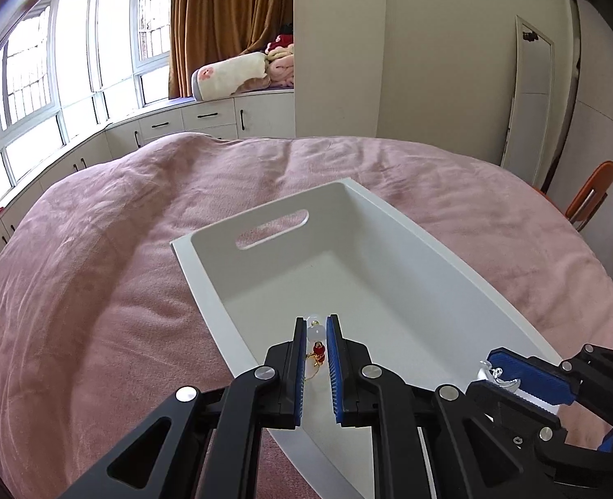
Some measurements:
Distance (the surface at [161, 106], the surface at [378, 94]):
53.9 inches
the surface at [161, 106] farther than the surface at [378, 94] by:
14.0 inches
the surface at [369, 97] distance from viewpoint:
37.3 inches
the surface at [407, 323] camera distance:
9.3 inches
